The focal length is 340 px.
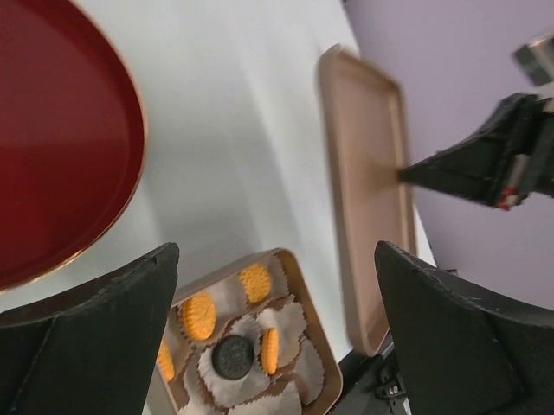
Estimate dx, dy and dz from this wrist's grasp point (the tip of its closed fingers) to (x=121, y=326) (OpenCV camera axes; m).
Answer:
(-0.044, 0.016, -0.053)

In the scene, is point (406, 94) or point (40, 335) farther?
point (406, 94)

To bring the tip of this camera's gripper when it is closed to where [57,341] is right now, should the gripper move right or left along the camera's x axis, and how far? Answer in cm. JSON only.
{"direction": "left", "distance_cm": 4.4}

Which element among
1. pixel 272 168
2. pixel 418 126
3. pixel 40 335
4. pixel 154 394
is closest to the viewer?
pixel 40 335

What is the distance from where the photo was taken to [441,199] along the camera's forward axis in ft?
2.59

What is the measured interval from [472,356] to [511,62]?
2.498 feet

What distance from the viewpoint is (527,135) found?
289 millimetres

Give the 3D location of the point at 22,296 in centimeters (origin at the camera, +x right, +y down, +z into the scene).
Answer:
(-20.0, 6.7, 25.9)

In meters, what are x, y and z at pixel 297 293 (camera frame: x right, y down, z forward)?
(0.021, 0.099, 0.400)

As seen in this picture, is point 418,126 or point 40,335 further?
point 418,126

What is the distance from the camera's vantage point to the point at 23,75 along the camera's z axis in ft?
0.96

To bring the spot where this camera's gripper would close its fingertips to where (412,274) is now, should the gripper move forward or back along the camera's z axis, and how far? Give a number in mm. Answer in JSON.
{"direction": "back", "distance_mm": 41}

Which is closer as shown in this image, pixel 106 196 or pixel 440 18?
pixel 106 196

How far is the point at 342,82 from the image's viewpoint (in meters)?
0.22

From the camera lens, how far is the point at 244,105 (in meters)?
0.47

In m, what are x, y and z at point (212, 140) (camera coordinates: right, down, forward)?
(-0.084, -0.087, 0.420)

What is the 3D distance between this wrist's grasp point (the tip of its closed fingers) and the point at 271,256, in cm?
26.0

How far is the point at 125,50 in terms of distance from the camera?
37.1cm

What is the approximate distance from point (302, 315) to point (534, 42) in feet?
1.15

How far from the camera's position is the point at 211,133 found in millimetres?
422

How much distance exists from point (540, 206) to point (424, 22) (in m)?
0.45

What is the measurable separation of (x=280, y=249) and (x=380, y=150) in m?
0.15

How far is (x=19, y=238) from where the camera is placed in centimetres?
26.3

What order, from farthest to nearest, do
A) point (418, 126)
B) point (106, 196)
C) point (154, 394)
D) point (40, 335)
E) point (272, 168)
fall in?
point (418, 126), point (272, 168), point (106, 196), point (154, 394), point (40, 335)

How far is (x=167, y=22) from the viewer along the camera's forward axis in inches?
16.52

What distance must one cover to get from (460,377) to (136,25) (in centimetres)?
45.2

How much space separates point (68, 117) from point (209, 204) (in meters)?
0.16
